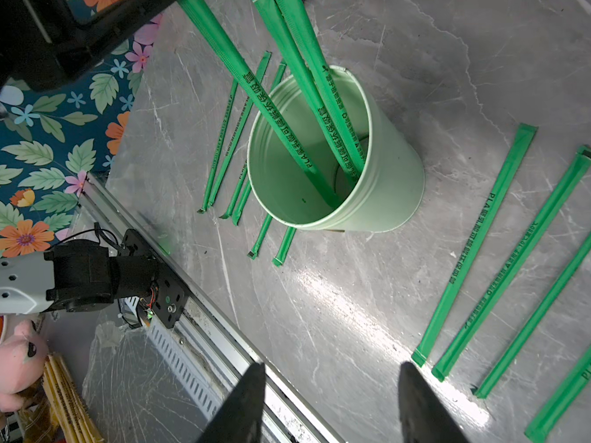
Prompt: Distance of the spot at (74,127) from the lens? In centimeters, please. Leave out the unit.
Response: 65.8

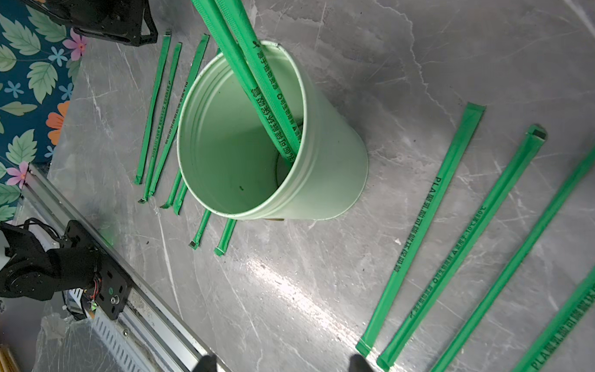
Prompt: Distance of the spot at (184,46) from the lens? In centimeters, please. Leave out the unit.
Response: 43.7

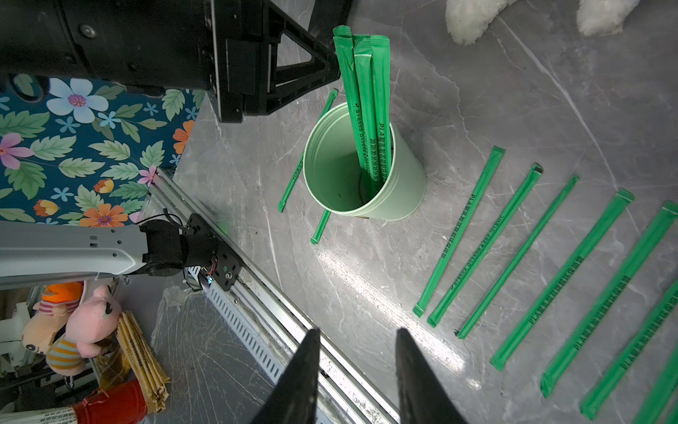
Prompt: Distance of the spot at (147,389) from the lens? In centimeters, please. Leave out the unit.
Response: 54.8

